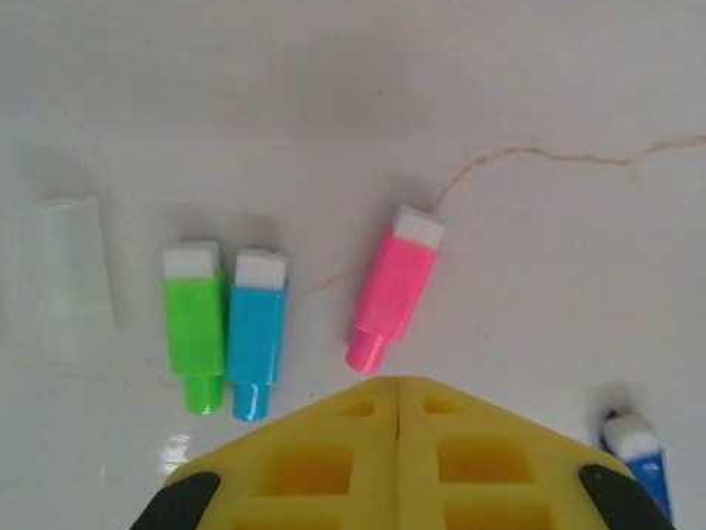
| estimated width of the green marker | 13 mm. |
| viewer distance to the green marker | 131 mm. |
